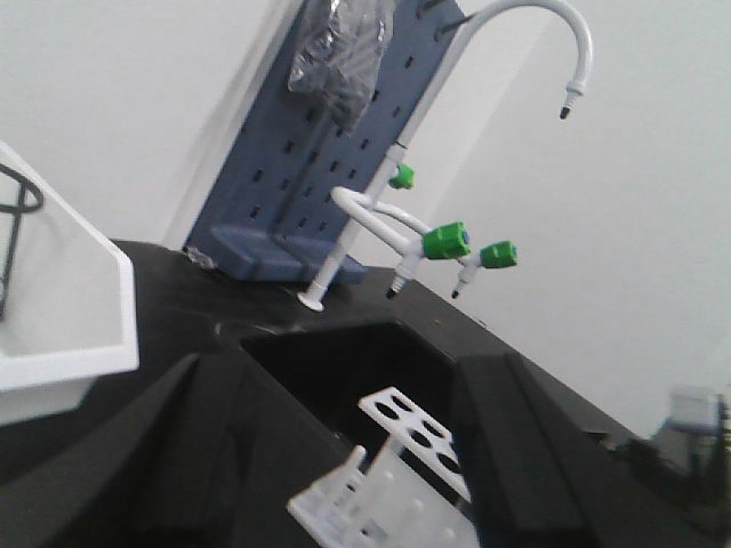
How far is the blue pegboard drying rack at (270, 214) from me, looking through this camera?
896 millimetres
